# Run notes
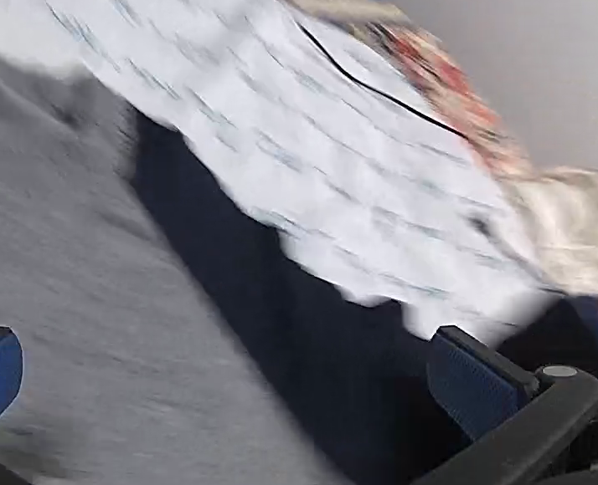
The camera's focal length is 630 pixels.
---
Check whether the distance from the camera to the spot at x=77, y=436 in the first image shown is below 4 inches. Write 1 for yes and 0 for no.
0
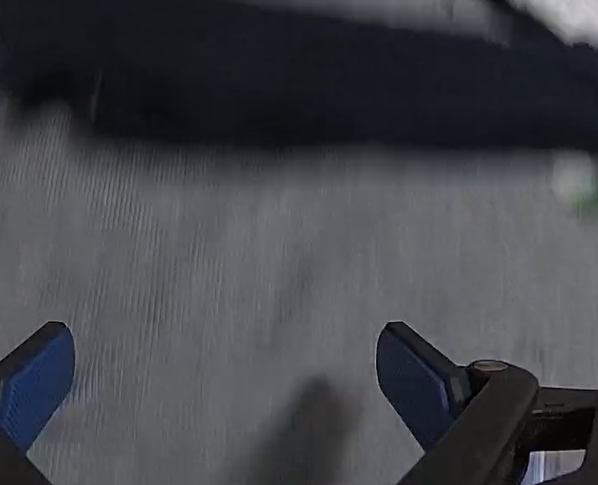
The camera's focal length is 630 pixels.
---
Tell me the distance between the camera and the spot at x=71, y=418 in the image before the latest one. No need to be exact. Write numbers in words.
Seven inches
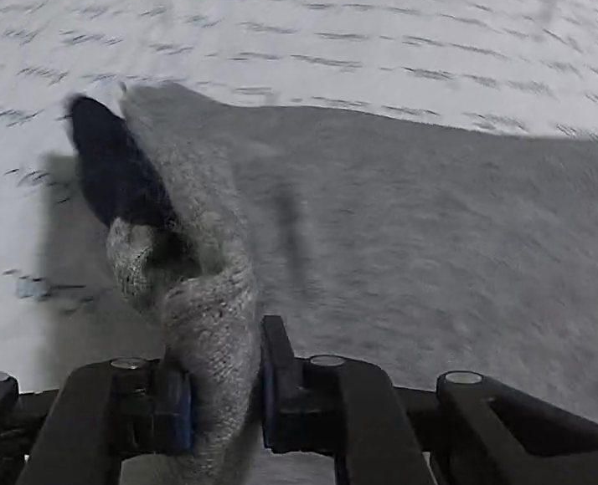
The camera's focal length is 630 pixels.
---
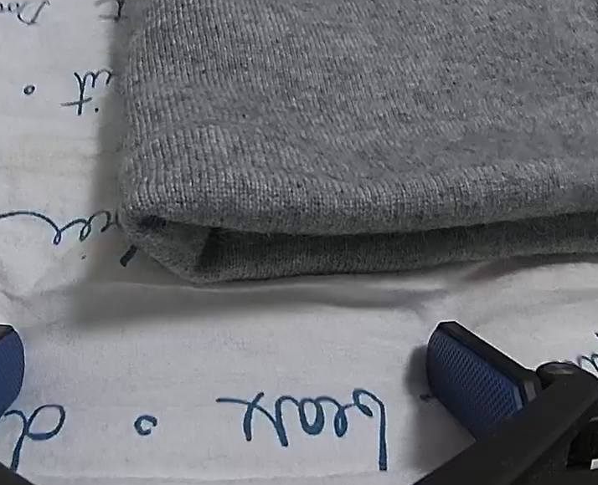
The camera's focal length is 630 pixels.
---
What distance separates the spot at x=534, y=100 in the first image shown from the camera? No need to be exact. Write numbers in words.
Seventy-one inches
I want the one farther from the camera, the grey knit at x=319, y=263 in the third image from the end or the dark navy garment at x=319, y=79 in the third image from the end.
The dark navy garment
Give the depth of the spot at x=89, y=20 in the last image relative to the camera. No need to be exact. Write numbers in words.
Nine inches
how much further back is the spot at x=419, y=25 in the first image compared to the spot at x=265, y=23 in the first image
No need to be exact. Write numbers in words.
Fifty-two inches
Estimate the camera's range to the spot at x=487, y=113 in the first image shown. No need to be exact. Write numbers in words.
Fifty inches
